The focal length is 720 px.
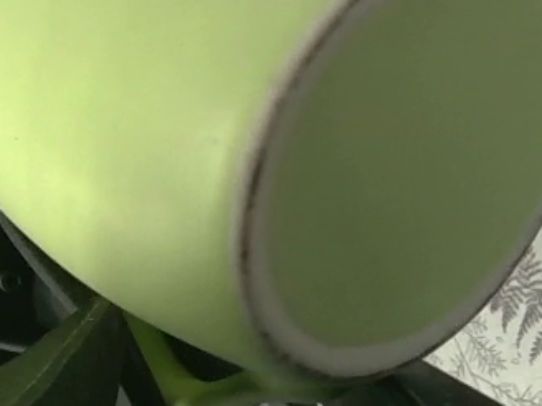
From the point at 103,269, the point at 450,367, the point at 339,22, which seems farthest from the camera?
the point at 450,367

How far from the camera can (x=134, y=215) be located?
0.286 feet

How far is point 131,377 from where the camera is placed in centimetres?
14.6

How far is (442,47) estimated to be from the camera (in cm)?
8.4

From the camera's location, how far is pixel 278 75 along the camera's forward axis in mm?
75

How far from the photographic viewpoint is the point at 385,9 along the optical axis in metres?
0.076

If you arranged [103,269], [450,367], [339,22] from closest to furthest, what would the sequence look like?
1. [339,22]
2. [103,269]
3. [450,367]

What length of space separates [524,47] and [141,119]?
4.8 centimetres

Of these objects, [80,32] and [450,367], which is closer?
[80,32]

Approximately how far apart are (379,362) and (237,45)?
0.154 feet

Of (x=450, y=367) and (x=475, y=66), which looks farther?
(x=450, y=367)

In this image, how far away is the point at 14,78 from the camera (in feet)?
0.332

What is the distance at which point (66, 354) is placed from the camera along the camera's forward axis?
0.104m

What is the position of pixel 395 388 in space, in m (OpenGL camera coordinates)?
(0.016, -0.024, -0.093)

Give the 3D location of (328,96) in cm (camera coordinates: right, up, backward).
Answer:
(0.6, 1.1, -7.8)

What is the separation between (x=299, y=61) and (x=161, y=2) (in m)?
0.021

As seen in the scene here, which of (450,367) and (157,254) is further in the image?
(450,367)

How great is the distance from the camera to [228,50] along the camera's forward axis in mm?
77

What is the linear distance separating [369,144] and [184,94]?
0.022 meters

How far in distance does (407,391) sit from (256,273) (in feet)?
0.089

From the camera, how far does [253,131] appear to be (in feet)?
0.247

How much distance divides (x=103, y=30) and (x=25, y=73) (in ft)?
0.057

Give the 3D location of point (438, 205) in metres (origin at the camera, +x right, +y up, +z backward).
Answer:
(0.022, 0.000, -0.095)
